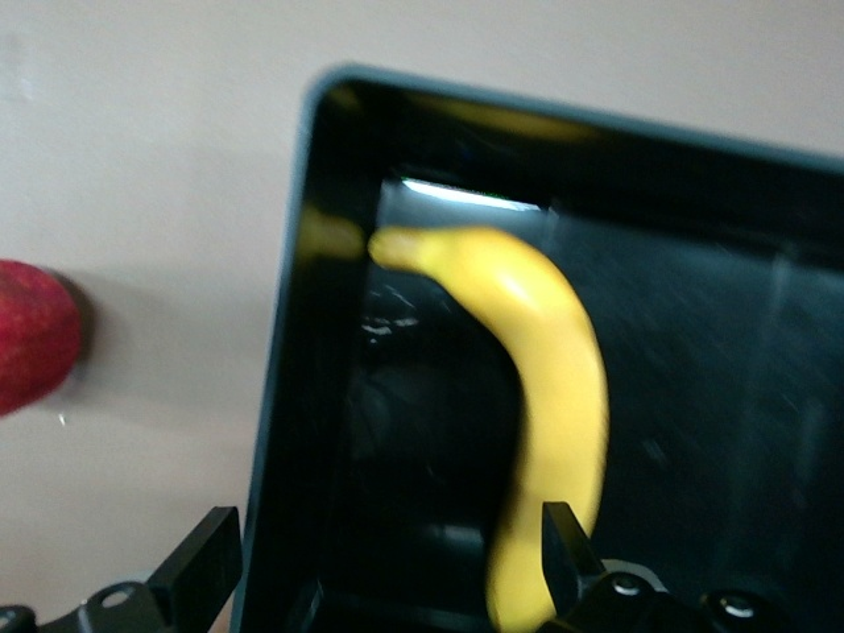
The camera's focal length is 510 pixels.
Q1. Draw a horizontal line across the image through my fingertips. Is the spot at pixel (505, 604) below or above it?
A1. below

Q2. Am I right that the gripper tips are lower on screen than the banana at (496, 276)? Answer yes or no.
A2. yes

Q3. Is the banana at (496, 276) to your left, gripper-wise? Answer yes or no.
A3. no

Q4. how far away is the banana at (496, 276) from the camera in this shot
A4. approximately 204 millimetres

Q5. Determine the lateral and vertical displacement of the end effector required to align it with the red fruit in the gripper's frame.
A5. left: 151 millimetres, then up: 61 millimetres

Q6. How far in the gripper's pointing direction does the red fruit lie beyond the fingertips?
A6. approximately 52 millimetres

